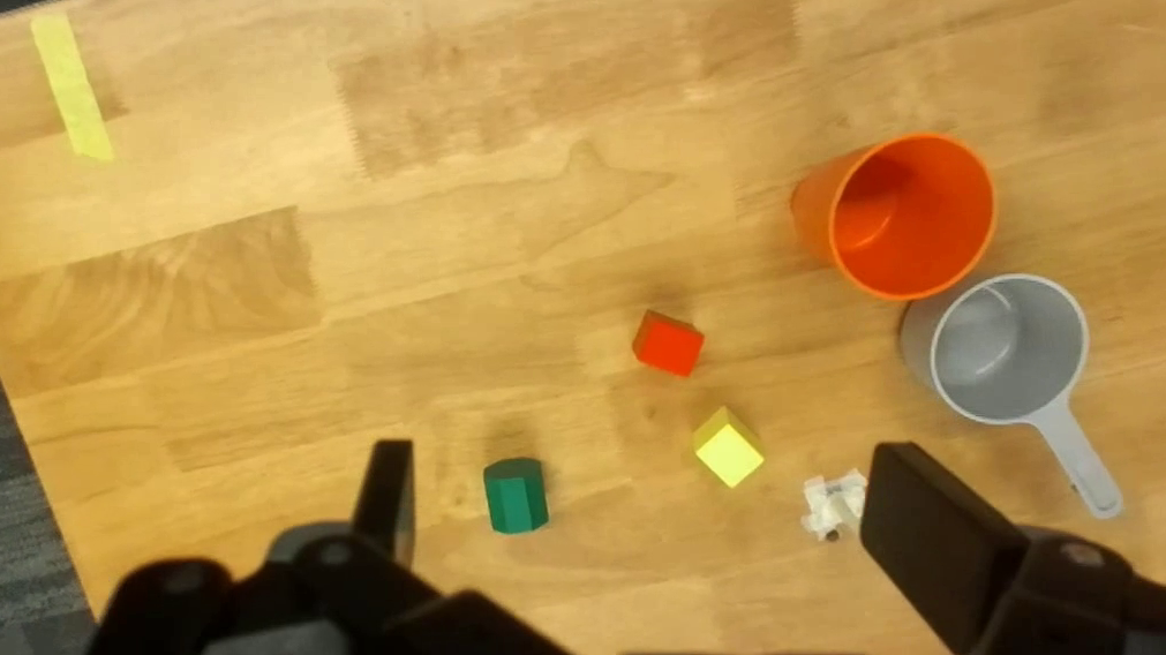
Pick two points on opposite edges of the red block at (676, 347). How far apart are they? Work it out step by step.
Actual span ~ 3.8 cm
Endpoints: (638, 333), (698, 355)
Span in pixels = sqrt((698 - 638)**2 + (355 - 333)**2) = 64 px
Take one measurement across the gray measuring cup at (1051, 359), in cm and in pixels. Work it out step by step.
Actual span ~ 7.3 cm
Endpoints: (1003, 423), (1084, 316)
Span in pixels = sqrt((1084 - 1003)**2 + (423 - 316)**2) = 134 px
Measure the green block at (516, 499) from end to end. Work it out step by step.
Actual span ~ 4.6 cm
Endpoints: (510, 459), (521, 531)
Span in pixels = sqrt((521 - 510)**2 + (531 - 459)**2) = 73 px
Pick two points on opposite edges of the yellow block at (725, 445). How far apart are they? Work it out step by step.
Actual span ~ 4.1 cm
Endpoints: (704, 424), (751, 472)
Span in pixels = sqrt((751 - 704)**2 + (472 - 424)**2) = 67 px
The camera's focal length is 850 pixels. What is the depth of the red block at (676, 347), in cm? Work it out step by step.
Distance = focal length * actual span / span in pixels = 850 * 3.8 / 64 = 50.5 cm
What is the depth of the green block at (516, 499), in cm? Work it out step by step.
Distance = focal length * actual span / span in pixels = 850 * 4.6 / 73 = 53.6 cm
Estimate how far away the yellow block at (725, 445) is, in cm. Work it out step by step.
Distance = focal length * actual span / span in pixels = 850 * 4.1 / 67 = 52.0 cm
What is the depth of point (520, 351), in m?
0.545
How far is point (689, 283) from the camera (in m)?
0.529
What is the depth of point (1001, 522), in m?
0.127
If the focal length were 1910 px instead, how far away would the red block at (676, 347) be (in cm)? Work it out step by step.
Distance = focal length * actual span / span in pixels = 1910 * 3.8 / 64 = 113.4 cm
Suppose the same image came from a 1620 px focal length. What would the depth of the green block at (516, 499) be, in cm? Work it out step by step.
Distance = focal length * actual span / span in pixels = 1620 * 4.6 / 73 = 102.1 cm
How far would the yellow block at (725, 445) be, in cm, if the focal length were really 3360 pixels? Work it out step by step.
Distance = focal length * actual span / span in pixels = 3360 * 4.1 / 67 = 205.6 cm
